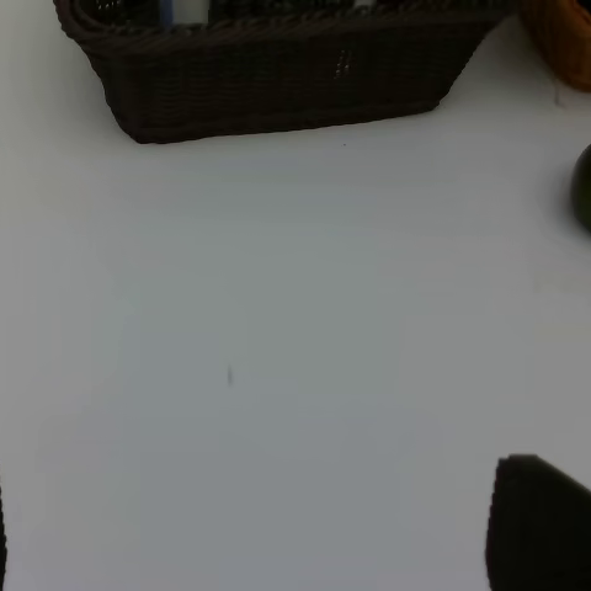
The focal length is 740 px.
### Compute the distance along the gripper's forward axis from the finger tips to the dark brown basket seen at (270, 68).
That'd be 40.1cm.

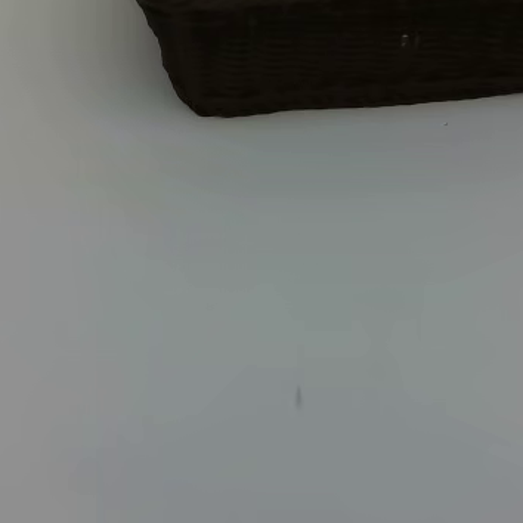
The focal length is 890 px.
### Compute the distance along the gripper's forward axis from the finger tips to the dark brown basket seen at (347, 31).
That'd be 39.8cm.

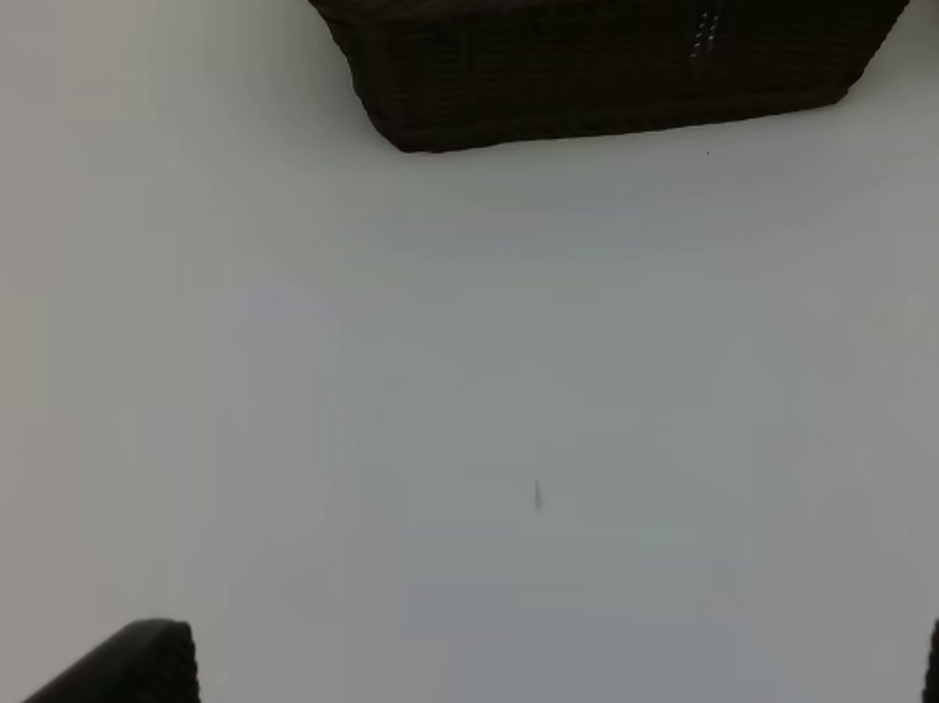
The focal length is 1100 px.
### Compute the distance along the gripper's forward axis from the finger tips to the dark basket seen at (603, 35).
That'd be 40.1cm.

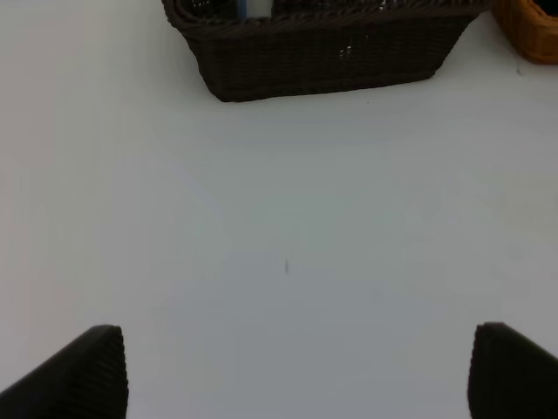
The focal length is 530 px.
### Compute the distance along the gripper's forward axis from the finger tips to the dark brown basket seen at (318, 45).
That'd be 40.0cm.

